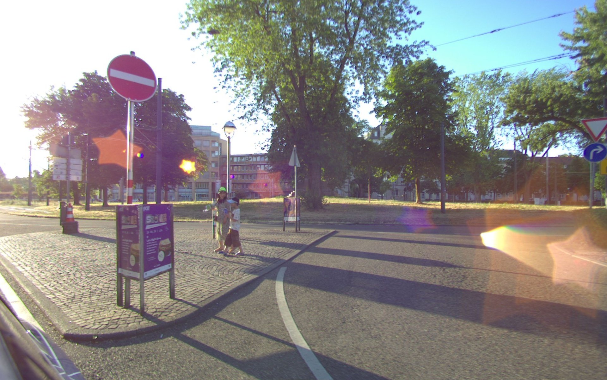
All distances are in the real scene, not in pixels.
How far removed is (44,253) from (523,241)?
43.9 ft

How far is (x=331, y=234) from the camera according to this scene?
1153 centimetres

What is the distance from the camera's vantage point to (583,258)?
683cm

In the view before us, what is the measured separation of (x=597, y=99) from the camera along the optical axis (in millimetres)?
29861

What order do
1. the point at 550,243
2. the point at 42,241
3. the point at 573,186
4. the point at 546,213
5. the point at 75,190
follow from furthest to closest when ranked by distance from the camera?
the point at 573,186 → the point at 75,190 → the point at 546,213 → the point at 42,241 → the point at 550,243

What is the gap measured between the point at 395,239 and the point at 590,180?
7816cm

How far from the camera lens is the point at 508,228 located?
50.4 feet

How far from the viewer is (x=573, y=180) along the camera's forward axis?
6953 cm

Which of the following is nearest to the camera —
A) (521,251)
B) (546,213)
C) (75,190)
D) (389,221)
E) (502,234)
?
(521,251)

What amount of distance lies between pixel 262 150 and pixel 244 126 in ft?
11.2

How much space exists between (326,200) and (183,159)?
62.3 ft

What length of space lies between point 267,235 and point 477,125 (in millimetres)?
50555

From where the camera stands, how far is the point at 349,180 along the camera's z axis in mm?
23878

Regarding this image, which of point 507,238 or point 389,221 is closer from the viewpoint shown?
point 507,238

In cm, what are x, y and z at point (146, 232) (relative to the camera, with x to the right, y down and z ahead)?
(-603, 168, 1252)

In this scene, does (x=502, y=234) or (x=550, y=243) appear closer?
(x=550, y=243)

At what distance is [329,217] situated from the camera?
21775 millimetres

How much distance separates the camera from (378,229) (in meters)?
14.2

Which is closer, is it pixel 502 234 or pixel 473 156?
pixel 502 234

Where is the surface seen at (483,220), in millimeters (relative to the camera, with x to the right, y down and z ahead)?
(12036, 1969, 20528)

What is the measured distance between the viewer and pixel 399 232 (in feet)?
41.1

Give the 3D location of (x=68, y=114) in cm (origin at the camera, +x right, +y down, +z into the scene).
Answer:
(-2713, -853, 3710)

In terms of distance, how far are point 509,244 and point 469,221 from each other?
41.1ft
